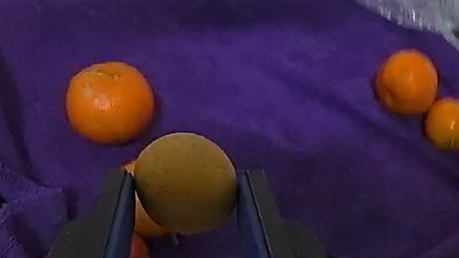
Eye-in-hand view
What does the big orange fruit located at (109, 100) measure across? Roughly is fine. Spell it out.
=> Four centimetres
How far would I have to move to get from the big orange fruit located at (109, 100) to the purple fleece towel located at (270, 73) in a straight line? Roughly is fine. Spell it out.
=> Twelve centimetres
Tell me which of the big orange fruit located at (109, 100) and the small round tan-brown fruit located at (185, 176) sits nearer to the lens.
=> The small round tan-brown fruit
